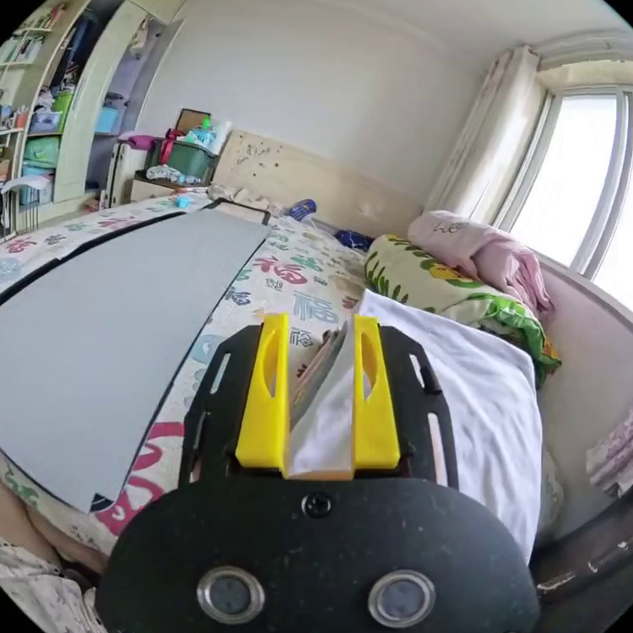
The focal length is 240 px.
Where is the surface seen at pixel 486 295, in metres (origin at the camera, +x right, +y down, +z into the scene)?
(0.573, -0.074, 0.683)

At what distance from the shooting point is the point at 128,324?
0.456 metres

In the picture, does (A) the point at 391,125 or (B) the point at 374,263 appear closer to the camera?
(B) the point at 374,263

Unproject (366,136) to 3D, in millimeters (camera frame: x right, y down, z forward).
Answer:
(570, -2097, 2291)

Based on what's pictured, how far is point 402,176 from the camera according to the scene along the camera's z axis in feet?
8.149

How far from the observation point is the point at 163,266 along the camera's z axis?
2.350ft

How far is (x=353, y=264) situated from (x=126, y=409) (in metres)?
1.713

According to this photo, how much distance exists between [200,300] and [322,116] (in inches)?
109.20

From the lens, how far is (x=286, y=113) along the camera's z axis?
7.209ft

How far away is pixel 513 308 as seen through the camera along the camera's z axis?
613 mm

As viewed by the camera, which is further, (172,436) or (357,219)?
(357,219)

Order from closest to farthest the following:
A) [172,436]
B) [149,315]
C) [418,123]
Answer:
1. [172,436]
2. [149,315]
3. [418,123]

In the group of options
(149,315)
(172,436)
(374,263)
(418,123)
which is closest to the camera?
(172,436)

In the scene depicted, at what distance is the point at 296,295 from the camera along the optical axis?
933 mm

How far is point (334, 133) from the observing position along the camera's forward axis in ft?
7.539

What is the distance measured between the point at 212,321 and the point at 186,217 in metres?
1.058

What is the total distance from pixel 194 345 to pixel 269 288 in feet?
1.443

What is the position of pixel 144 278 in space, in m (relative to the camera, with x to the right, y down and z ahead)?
(-0.526, -0.120, 0.619)

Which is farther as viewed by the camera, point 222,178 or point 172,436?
point 222,178

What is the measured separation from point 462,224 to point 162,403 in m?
1.317

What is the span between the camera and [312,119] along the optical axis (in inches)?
87.68

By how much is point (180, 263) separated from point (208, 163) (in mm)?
2384

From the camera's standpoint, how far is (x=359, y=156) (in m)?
2.409
